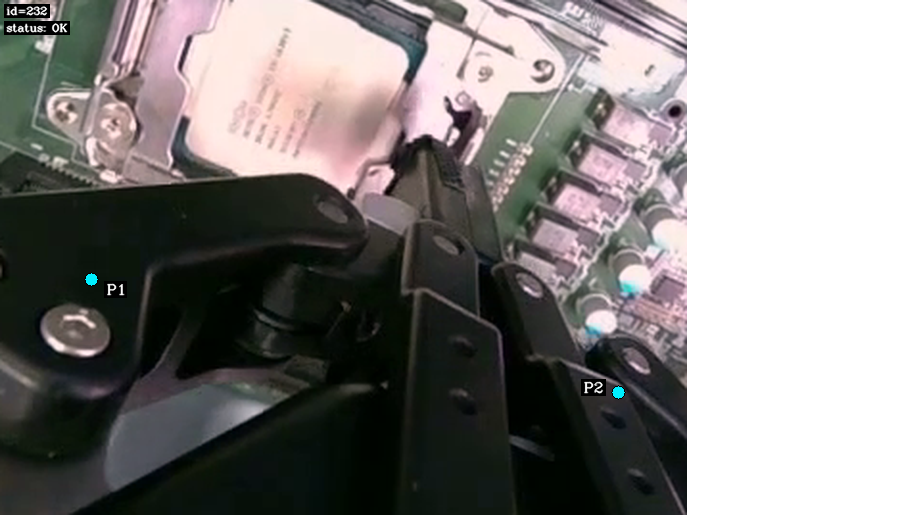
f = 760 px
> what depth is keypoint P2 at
about 101 millimeters
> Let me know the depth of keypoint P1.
about 82 millimeters
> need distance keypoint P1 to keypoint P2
about 68 millimeters
